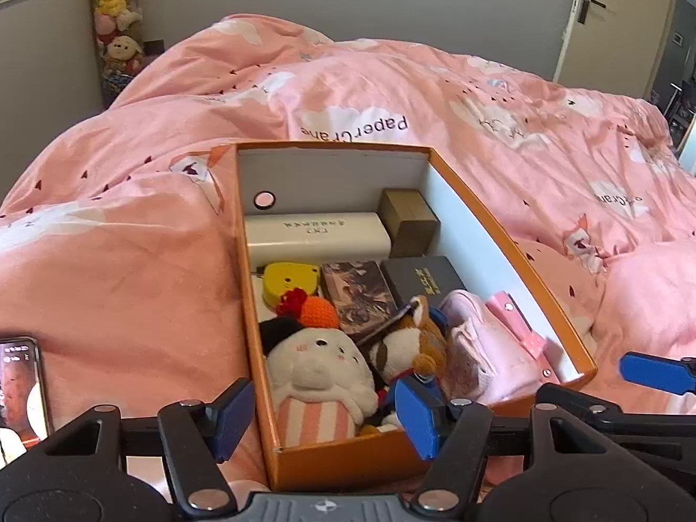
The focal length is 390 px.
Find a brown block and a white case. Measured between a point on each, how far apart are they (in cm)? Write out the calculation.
Brown block: pixel (410, 221), depth ≈ 39.6 cm
White case: pixel (318, 237), depth ≈ 39.9 cm
Difference across the image ≈ 9.7 cm
Depth difference = 39.9 − 39.6 = 0.3 cm
Straight-line distance = √(difference across the image² + depth difference²) = √(9.7² + 0.3²) = 9.7 cm
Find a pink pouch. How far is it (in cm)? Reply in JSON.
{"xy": [486, 352], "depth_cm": 25.4}
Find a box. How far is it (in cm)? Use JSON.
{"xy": [507, 250], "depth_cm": 30.2}
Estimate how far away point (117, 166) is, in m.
0.453
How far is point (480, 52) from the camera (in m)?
1.735
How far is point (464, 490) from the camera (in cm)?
6.2
